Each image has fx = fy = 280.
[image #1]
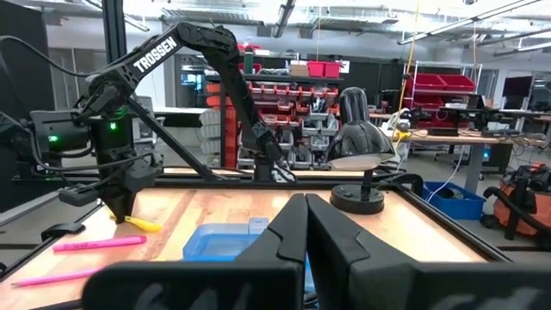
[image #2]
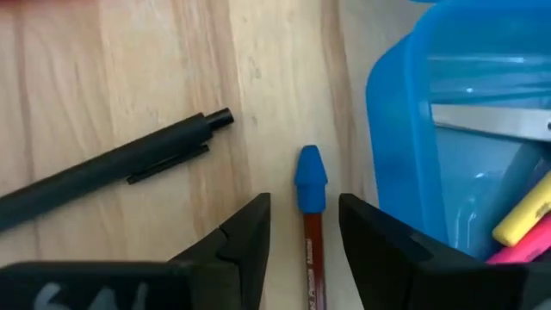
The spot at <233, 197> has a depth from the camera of 9 centimetres.
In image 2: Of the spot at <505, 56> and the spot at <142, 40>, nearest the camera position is the spot at <142, 40>.
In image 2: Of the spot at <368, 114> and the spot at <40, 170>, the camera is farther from the spot at <368, 114>.
